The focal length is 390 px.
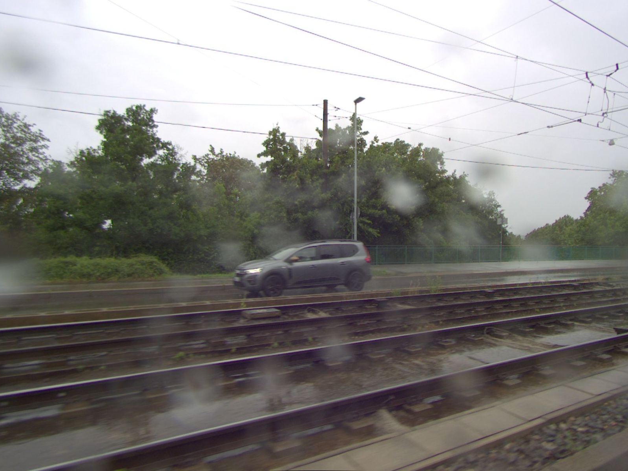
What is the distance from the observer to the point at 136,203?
2072cm

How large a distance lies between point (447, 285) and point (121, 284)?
11326 millimetres

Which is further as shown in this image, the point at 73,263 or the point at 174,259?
the point at 174,259

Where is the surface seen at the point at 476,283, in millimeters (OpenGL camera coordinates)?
(5308, -1518, -12569)

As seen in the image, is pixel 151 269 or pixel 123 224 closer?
pixel 151 269

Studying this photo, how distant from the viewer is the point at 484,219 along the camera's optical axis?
5788 centimetres

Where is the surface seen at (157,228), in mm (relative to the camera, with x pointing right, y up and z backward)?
(-8095, 361, -20112)

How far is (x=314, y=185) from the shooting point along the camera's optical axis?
24.6m

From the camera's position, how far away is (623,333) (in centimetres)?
584

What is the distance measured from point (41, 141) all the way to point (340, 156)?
93.7 ft

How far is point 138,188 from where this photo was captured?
23.0 metres

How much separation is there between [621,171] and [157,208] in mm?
67221

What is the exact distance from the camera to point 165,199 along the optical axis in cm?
2106

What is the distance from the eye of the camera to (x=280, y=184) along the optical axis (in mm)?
25655

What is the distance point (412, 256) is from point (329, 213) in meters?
9.06

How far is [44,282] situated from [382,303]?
11171 millimetres

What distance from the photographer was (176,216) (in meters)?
21.6

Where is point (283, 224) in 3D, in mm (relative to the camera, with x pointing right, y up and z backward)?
(-1850, 635, -23841)

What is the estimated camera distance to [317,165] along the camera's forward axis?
2527 cm

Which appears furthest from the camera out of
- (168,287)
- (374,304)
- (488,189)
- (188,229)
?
(488,189)

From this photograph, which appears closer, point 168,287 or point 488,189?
point 168,287

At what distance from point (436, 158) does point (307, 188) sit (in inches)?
458

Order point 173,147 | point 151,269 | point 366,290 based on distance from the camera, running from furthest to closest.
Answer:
1. point 173,147
2. point 151,269
3. point 366,290
